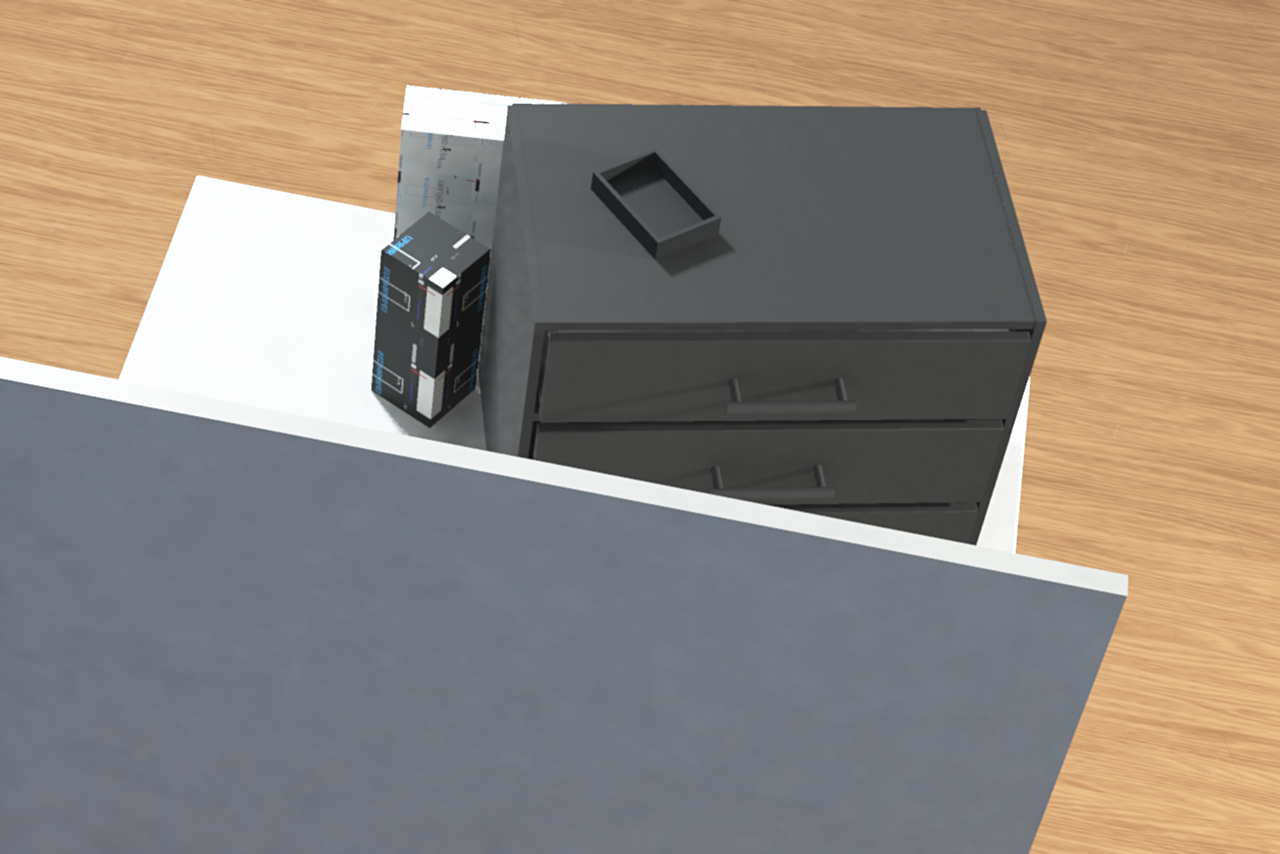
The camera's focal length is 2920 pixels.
From the viewpoint of this photo, the box @ column 429, row 318 is 2.71 m away.
From the viewpoint of this photo, point column 1185, row 845 is 3.53 m away.
From the viewpoint of this photo, point column 434, row 400 is 2.79 m away.
From the viewpoint of this photo, point column 1002, row 180 is 2.63 m away.
From the viewpoint of this photo, point column 402, row 372 is 2.79 m away.
From the viewpoint of this photo, point column 1233, row 482 is 3.94 m away.
Point column 777, row 487 is at a depth of 2.62 m.
The vector from the box @ column 429, row 318 to point column 777, row 487 has a length of 0.37 m.
